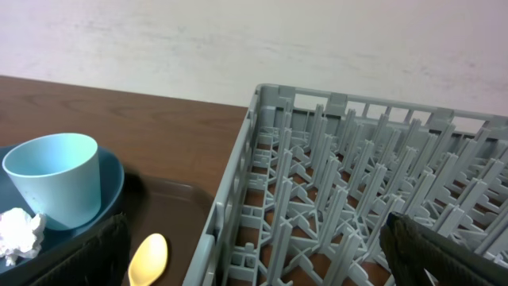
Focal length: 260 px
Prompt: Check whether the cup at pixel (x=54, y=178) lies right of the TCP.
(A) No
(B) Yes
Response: A

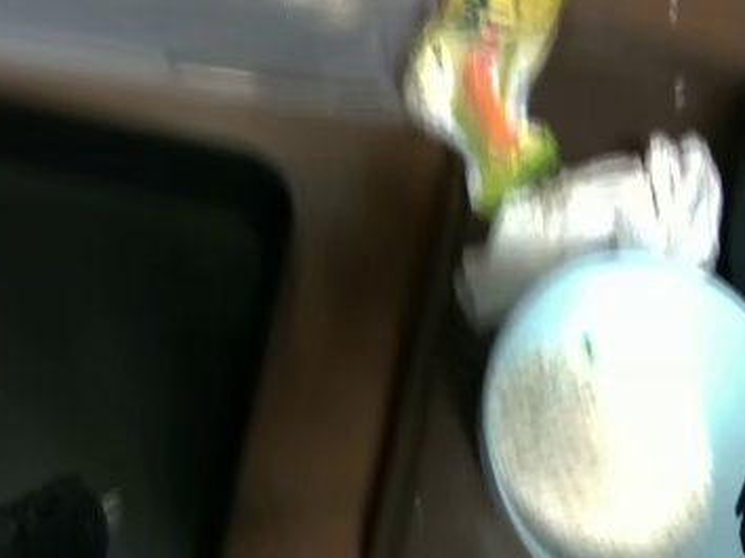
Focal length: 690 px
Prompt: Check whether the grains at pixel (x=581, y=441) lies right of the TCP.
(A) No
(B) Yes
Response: B

